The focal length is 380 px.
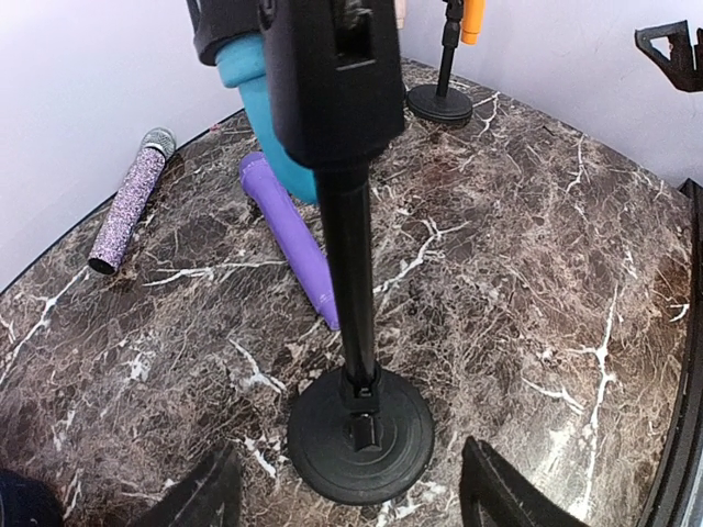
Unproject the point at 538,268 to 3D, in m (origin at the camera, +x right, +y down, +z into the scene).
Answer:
(0.213, 0.004, 0.372)

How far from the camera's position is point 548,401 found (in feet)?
0.94

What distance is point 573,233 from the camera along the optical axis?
1.318 feet

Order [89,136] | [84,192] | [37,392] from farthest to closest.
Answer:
[84,192] → [89,136] → [37,392]

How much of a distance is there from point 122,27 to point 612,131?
815 mm

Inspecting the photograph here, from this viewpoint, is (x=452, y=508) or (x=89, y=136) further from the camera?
(x=89, y=136)

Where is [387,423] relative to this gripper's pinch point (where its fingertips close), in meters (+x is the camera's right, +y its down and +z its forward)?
(0.032, 0.067, 0.177)

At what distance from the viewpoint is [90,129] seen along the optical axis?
1.285ft

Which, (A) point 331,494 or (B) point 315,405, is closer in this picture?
(A) point 331,494

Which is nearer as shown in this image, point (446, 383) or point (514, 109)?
point (446, 383)

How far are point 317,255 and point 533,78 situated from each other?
0.59 meters

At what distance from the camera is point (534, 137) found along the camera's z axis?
519 mm

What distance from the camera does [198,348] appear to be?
32.2 centimetres

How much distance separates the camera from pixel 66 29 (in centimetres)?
29.1

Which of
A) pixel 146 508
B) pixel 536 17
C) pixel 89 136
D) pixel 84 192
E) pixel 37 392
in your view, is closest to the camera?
pixel 146 508

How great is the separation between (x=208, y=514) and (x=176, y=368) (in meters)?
0.28

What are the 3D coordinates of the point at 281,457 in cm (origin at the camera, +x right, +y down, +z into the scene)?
(-4.8, 15.1, 26.7)

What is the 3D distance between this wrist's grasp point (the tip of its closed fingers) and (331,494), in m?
0.19

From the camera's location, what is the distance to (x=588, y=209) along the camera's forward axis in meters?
0.43

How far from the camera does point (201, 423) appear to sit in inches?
11.07

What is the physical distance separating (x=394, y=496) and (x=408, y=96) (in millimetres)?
544

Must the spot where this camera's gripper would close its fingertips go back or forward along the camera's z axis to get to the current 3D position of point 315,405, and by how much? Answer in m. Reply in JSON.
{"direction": "forward", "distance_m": 0.186}

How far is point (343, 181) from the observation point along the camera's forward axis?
73 mm

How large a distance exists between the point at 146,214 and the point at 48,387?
0.24m

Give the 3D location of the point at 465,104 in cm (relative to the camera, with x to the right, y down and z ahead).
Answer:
(19.5, -25.5, 54.2)

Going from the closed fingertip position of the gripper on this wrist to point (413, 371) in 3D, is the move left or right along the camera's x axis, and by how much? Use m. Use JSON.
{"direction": "right", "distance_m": 0.058}

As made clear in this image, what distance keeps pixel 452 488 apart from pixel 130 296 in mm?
354
